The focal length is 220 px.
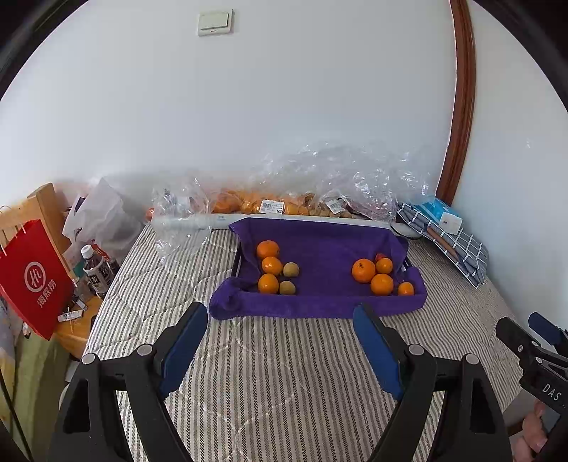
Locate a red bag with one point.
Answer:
(32, 281)

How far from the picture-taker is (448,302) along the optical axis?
13.08 inches

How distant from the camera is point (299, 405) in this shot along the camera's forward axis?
20.4 cm

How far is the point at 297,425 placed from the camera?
184 mm

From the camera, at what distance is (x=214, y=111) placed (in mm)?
458

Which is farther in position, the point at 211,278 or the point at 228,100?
the point at 228,100

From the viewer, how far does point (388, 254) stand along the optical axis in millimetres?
421

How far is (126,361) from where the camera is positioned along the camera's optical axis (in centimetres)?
6.2

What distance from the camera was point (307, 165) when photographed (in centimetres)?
54.0

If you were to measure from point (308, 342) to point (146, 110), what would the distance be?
0.653 metres

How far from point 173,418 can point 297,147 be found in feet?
2.008

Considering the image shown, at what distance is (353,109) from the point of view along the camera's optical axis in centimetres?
48.5

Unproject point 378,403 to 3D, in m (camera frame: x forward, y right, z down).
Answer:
(0.200, 0.122, 0.196)

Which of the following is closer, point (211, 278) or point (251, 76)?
point (211, 278)

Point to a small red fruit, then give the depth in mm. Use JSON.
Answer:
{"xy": [381, 256], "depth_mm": 402}

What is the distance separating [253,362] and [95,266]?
1.301 feet

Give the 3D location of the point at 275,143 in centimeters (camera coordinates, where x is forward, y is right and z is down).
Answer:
(52.5, -1.4, -26.9)

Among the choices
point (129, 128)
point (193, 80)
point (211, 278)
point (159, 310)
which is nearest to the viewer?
point (159, 310)

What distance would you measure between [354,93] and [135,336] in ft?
2.354

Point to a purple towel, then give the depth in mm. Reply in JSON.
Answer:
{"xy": [320, 245], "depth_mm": 444}
